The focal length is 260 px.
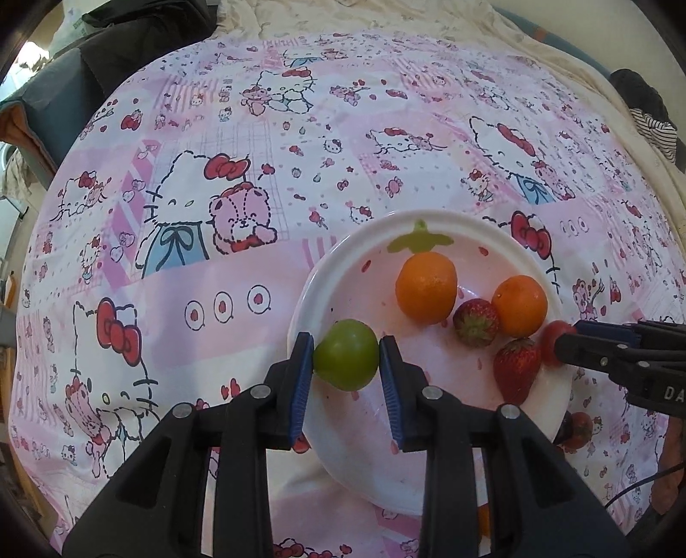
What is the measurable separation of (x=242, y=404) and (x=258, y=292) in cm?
9.0

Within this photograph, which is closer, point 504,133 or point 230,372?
point 230,372

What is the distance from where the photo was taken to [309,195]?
185 millimetres

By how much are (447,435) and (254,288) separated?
129 millimetres

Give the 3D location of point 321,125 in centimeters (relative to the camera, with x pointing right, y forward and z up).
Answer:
(-2.3, 23.2, 14.8)

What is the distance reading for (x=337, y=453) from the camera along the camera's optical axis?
0.111 m

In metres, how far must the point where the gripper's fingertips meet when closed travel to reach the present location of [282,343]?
0.037

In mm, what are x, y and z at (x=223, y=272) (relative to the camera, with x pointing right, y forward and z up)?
(-75, 151, 2)

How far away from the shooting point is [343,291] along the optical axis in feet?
0.518

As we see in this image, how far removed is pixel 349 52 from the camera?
337 mm

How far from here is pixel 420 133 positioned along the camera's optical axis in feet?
0.781

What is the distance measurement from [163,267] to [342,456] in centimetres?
15.5

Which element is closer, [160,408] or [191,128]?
[160,408]

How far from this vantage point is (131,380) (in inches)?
4.52

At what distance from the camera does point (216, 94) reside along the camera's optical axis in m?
0.242

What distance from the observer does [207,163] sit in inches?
7.72

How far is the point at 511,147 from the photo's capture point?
0.774 feet

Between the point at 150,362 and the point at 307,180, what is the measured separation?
170 millimetres

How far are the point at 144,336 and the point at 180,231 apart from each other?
0.073 metres

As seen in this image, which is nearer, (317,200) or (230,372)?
(230,372)

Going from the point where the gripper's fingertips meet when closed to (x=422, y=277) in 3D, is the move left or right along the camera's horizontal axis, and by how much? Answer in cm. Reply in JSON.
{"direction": "right", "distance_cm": 4.3}

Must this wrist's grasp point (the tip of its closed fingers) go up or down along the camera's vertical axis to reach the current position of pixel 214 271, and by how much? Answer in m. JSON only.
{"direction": "up", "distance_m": 0.037}

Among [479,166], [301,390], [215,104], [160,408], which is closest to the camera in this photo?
[301,390]

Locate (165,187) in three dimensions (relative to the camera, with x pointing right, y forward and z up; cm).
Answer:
(-15.4, 18.0, 7.5)

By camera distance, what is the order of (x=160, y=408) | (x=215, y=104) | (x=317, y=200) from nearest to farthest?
(x=160, y=408), (x=317, y=200), (x=215, y=104)

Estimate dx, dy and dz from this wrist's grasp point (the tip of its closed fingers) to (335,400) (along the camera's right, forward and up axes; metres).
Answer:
(-0.005, 0.003, -0.034)

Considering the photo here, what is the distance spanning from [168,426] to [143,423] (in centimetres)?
11.3
